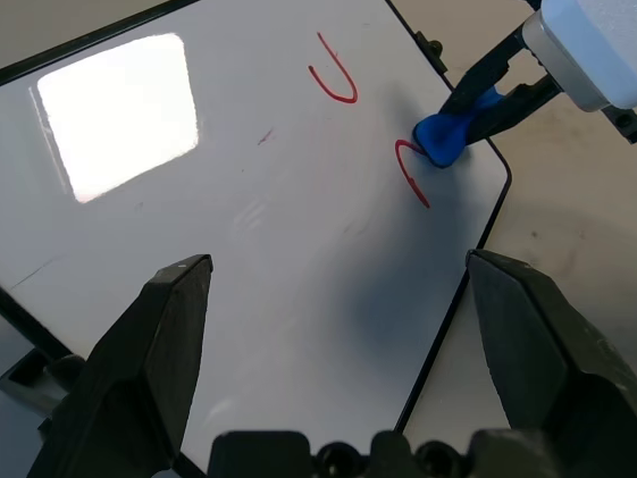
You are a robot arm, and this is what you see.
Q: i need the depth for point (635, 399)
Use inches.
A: 2.8 inches
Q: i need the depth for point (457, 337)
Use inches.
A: 9.4 inches
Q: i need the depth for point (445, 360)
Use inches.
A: 9.0 inches
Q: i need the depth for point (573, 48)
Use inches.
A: 6.5 inches
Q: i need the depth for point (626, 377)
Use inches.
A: 2.9 inches
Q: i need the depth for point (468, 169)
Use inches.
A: 12.1 inches
